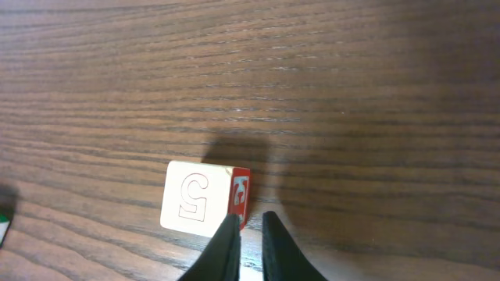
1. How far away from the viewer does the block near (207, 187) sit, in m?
Roughly 0.104 metres.
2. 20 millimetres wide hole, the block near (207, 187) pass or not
no
